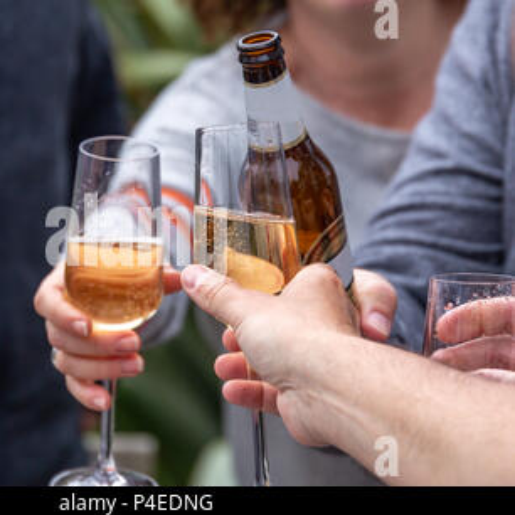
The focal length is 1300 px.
In this image, the depth of the champagne flute @ (244, 219) is roughly 743 millimeters.
distance from the champagne flute @ (244, 219) to the beer bottle @ (298, 155) is roughly 76 millimeters
The beer bottle @ (298, 155) appears at a camera distance of 796 millimeters.
